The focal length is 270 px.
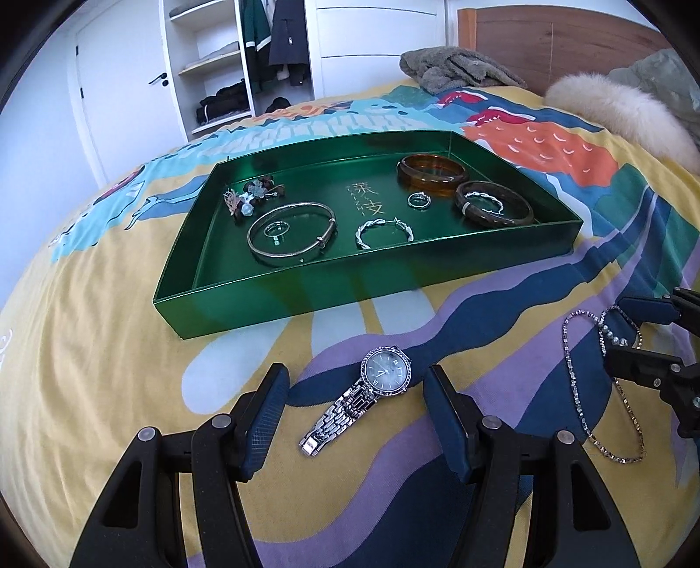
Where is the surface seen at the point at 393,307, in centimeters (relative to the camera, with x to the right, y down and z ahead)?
(2.0, 0.5, 14.7)

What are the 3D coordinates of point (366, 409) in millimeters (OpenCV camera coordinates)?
(5, 48, 108)

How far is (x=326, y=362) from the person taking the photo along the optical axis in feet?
0.406

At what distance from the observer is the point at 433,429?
0.101m

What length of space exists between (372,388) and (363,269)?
0.058 meters

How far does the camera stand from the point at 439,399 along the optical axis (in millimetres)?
92

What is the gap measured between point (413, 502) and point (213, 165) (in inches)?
18.16

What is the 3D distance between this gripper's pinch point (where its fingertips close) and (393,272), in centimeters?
5.3

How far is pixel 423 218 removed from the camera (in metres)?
0.203

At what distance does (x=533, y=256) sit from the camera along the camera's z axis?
0.533 feet

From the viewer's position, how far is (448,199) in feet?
0.728

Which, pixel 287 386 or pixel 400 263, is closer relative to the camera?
pixel 287 386

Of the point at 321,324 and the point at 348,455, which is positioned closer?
the point at 348,455

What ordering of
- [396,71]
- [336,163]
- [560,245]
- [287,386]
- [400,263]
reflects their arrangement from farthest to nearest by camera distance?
1. [396,71]
2. [336,163]
3. [560,245]
4. [400,263]
5. [287,386]

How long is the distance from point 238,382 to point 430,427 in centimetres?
9.2

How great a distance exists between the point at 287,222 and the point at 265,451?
17.2 cm

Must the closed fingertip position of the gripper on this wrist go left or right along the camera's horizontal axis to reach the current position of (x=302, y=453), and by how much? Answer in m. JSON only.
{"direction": "left", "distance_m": 0.022}

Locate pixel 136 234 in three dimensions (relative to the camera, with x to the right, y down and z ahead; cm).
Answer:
(-25.4, -7.4, 23.0)

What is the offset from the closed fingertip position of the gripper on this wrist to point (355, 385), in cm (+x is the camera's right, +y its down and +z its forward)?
(0.0, 0.4, -1.6)

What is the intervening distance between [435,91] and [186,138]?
4.025ft

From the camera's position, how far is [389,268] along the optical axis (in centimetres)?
13.9

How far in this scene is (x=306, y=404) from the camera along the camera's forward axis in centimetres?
11.0

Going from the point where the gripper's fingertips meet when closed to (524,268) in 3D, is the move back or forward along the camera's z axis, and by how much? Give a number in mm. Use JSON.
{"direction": "forward", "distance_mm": 30}

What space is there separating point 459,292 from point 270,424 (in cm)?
12.2

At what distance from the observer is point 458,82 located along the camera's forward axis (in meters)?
0.503

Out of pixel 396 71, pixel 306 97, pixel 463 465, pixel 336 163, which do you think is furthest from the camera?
pixel 306 97

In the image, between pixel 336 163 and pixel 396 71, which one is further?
pixel 396 71
